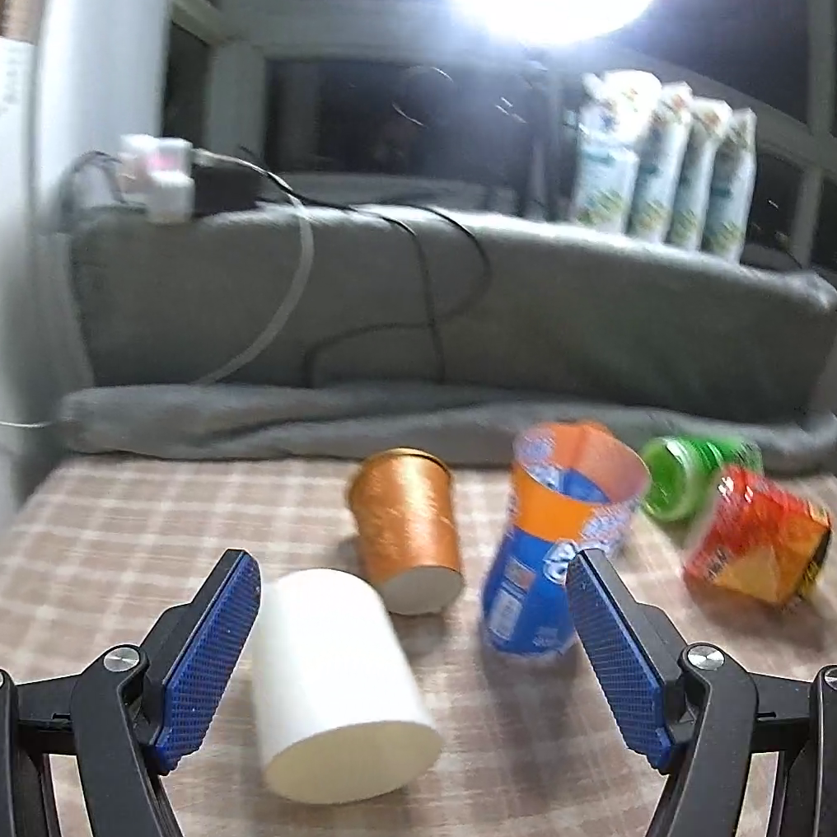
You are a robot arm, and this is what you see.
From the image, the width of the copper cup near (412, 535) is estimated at 6.0 centimetres.
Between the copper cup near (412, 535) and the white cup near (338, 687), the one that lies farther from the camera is the copper cup.
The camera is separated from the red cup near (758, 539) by 27.2 centimetres.
